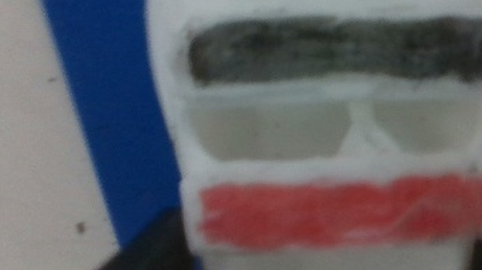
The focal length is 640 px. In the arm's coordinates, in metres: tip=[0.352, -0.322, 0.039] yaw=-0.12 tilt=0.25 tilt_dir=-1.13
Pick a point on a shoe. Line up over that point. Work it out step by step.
Shoe: at (341, 103)
Going straight down, the gripper lands at: (333, 256)
Error right in the image ≈ 0.002 m
Error up in the image ≈ 0.036 m
Image right, in the arm's axes = (cos(yaw), sin(yaw)) = (cos(-0.12), sin(-0.12)) = (0.993, -0.120)
Image up, in the arm's axes = (-sin(yaw), cos(yaw)) = (0.120, 0.993)
Move = error right * image right + error up * image up = 0.002 * (0.993, -0.120) + 0.036 * (0.120, 0.993) = (0.006, 0.036) m
New position = tip + move = (0.352, -0.322) + (0.006, 0.036) = (0.358, -0.286) m
Distance to move = sqrt(0.006^2 + 0.036^2) = 0.036 m
Lined up before the move (within 0.02 m)? 0.036 >= 0.02, so no
